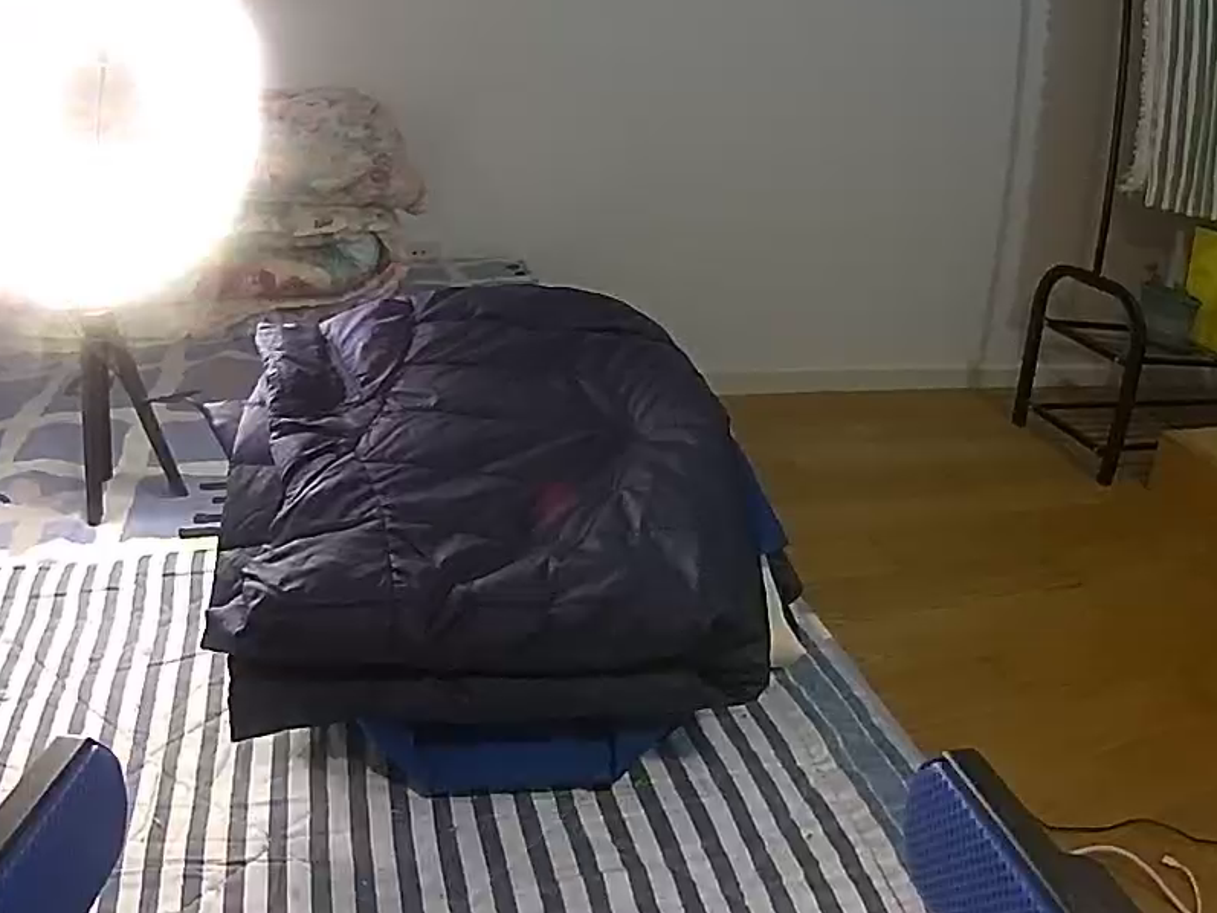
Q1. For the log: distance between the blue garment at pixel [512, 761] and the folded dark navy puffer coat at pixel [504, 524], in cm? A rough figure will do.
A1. 12 centimeters

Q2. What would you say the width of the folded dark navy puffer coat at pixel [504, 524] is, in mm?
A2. 287 millimeters

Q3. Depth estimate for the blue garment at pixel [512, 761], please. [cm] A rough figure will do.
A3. 47 centimeters

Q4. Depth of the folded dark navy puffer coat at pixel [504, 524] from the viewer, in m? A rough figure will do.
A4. 0.48 meters

